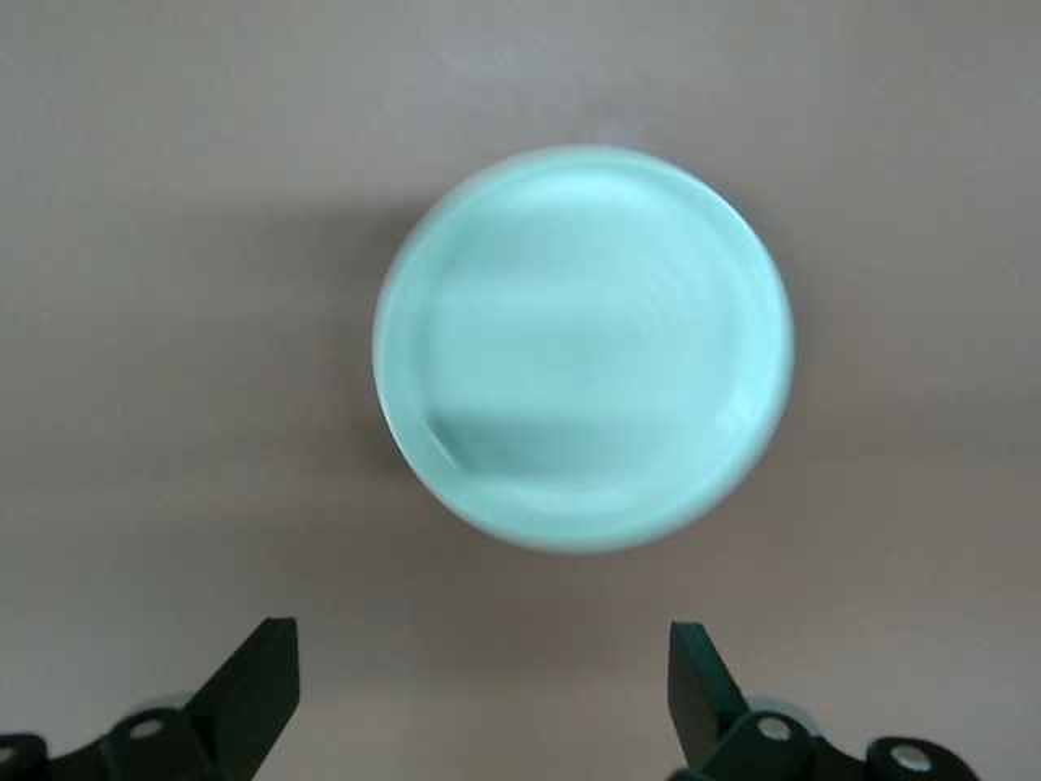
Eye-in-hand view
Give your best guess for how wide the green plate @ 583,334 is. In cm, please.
I'd say 18.9 centimeters.
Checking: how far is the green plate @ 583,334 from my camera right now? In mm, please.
Depth: 293 millimeters.
